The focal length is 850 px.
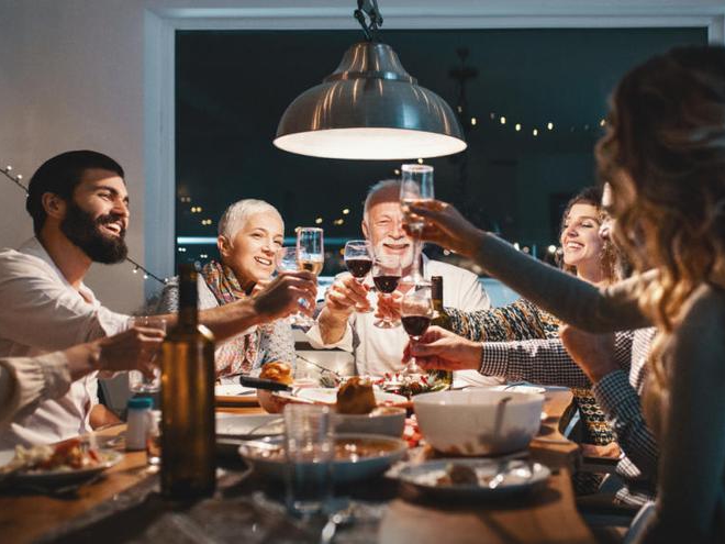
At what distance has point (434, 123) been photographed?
2232 millimetres

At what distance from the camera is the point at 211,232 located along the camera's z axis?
14.1ft

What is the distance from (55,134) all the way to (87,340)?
207cm

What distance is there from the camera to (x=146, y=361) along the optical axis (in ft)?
5.29

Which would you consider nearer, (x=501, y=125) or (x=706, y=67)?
(x=706, y=67)

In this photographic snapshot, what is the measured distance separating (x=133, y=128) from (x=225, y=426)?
101 inches

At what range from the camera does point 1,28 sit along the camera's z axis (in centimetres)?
391

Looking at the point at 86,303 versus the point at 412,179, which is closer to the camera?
the point at 412,179

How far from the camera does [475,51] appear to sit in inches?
166

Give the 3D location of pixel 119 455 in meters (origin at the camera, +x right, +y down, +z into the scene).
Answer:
(-0.41, 0.31, 1.43)

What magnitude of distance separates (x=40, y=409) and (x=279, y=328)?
148 cm

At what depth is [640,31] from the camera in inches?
163

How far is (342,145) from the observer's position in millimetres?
2701

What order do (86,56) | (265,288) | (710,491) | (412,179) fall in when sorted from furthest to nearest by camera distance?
(86,56) → (265,288) → (412,179) → (710,491)

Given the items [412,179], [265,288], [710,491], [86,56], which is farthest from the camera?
[86,56]

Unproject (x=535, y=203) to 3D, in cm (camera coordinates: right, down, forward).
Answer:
(87, -34, 425)

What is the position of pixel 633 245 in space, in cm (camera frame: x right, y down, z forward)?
(45, -4, 141)

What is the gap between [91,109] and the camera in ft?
12.8

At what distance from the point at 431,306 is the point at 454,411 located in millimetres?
581

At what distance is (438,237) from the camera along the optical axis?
5.83 ft

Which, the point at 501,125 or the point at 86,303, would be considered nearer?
the point at 86,303

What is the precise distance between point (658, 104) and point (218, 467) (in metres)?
0.91

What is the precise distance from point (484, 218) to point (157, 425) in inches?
114
